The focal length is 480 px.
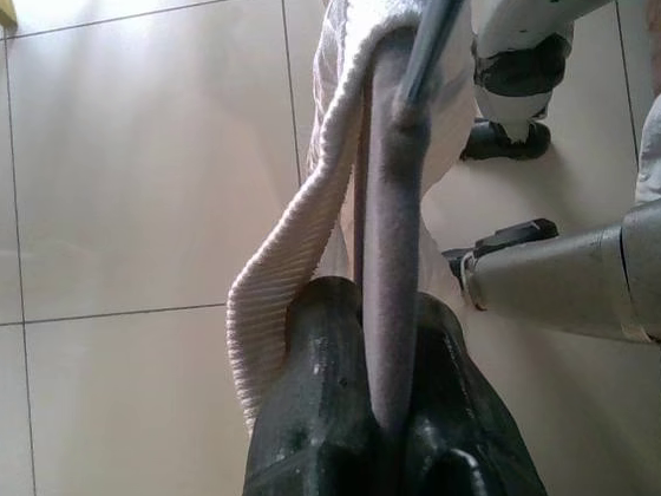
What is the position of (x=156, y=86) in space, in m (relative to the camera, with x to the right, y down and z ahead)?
(-0.319, -0.295, 0.868)

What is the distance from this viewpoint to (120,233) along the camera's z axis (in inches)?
34.23

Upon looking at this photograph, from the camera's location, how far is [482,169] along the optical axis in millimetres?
794

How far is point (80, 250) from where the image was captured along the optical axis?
87.8 cm

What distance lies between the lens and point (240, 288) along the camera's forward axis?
0.282 feet

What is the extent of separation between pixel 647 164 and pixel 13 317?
111.2 cm

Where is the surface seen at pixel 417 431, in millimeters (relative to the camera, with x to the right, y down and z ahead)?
(11, 23, 59)

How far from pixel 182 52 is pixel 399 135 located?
0.916m

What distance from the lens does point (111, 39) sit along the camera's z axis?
884 mm

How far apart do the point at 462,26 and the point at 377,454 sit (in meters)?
0.060

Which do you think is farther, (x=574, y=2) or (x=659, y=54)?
(x=659, y=54)

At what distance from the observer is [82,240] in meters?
0.879

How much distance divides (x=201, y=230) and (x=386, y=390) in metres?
0.826

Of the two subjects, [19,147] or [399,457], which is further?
[19,147]

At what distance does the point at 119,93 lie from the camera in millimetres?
878

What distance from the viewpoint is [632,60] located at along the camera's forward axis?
0.775 m

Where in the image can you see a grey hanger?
(390, 269)

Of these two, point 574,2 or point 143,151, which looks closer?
point 574,2
